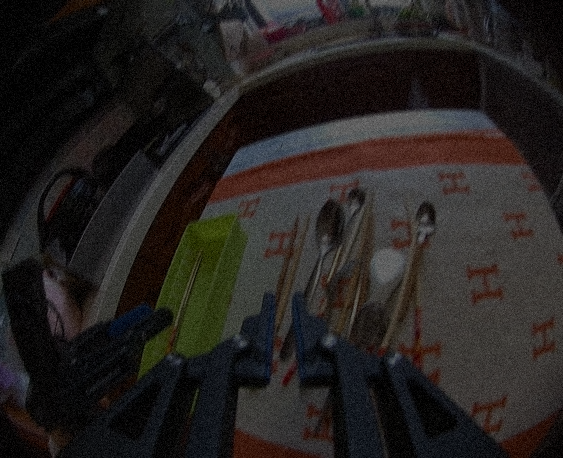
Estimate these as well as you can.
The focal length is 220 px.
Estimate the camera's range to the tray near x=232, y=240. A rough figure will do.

approx. 30cm

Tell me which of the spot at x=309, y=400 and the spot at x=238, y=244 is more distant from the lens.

the spot at x=238, y=244

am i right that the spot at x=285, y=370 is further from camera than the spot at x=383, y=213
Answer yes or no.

no

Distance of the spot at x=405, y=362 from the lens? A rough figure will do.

approx. 6cm

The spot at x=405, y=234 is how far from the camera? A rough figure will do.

approx. 23cm

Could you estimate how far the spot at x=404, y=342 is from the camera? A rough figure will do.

approx. 17cm

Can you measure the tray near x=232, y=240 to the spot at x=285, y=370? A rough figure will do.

approx. 19cm

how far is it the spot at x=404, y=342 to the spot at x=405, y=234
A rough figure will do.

approx. 13cm

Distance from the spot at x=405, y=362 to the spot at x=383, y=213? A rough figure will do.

approx. 23cm

